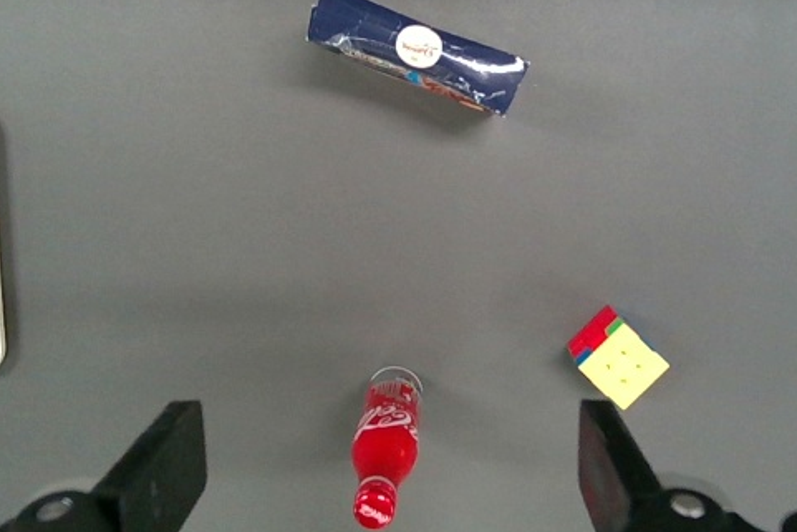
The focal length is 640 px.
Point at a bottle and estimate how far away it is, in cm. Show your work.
Pixel: (386, 433)
Edges: (353, 440), (416, 455)
Apparent size = sqrt((416 - 353)**2 + (455 - 440)**2) = 65 px
Physical size ~ 5.2 cm
Depth = focal length * physical size / apparent size = 640 * 5.2 / 65 = 51.2 cm
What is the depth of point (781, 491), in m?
0.619
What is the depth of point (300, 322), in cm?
60.3
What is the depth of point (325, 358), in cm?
60.7
